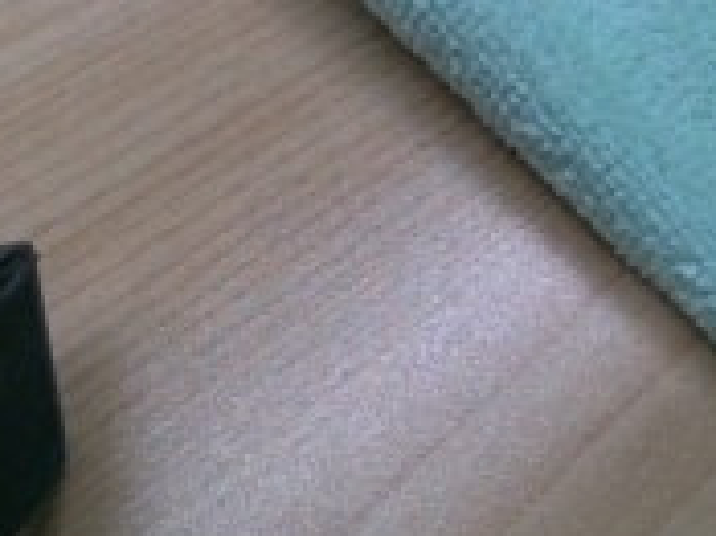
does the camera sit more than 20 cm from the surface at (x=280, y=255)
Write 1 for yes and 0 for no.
0
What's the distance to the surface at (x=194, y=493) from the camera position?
~9.5 cm
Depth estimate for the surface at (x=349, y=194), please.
~10.9 cm
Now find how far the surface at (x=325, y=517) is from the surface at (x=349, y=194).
~3.9 cm
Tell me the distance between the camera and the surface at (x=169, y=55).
~11.9 cm
